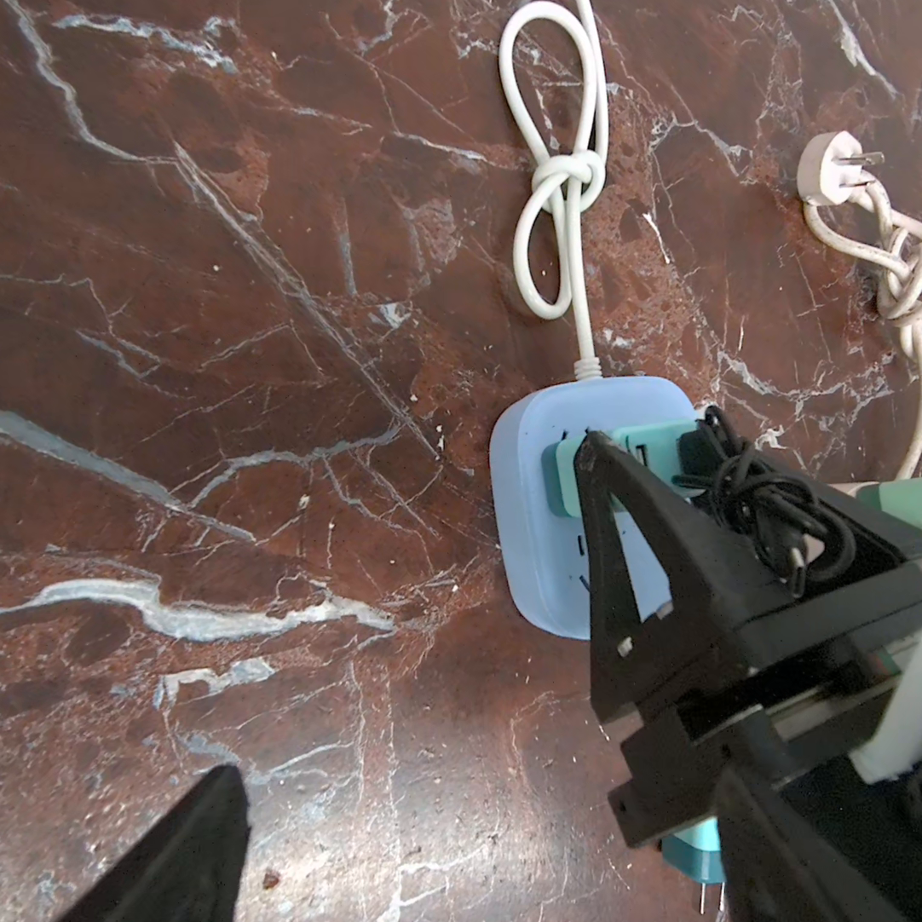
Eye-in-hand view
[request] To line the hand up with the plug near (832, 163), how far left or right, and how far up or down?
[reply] Right by 7.9 inches / up by 3.5 inches.
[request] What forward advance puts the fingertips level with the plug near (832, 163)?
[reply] About 11.8 inches.
